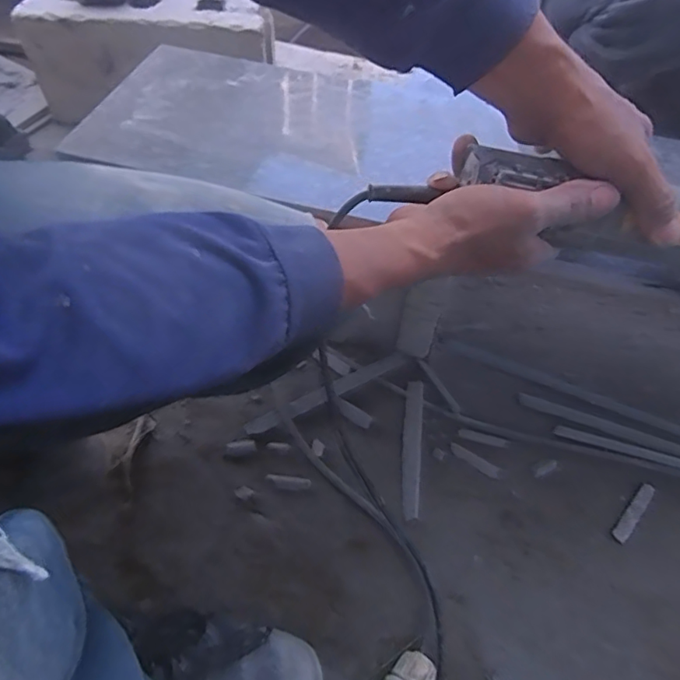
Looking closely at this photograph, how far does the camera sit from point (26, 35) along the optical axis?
897 millimetres

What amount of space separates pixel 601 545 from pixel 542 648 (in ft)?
0.403

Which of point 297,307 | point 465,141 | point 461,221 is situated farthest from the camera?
point 465,141

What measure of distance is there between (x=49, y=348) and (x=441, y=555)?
450 millimetres

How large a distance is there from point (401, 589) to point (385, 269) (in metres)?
0.351

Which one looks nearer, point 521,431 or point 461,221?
point 461,221

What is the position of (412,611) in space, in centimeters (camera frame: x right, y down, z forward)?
(6.9, 26.0, 52.4)

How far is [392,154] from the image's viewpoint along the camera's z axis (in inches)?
21.38

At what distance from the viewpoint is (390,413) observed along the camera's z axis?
2.107 ft

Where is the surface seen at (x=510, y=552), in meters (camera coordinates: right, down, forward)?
(0.174, 0.217, 0.559)

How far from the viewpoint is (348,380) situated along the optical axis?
26.24 inches

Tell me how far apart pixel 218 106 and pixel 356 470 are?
41.7 cm

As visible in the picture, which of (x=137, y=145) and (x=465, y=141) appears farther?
(x=137, y=145)

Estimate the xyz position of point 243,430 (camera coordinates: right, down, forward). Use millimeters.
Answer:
(-112, 105, 637)

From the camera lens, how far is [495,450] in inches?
24.60

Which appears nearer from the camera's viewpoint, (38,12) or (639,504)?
(639,504)

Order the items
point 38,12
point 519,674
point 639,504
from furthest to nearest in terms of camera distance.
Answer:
point 38,12, point 639,504, point 519,674

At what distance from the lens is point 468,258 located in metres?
0.357

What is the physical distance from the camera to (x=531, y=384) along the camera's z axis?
675 millimetres

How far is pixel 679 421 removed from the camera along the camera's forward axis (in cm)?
66.6

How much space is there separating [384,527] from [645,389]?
383 millimetres

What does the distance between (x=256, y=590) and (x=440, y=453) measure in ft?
0.797

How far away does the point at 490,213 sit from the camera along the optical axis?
34.4 cm
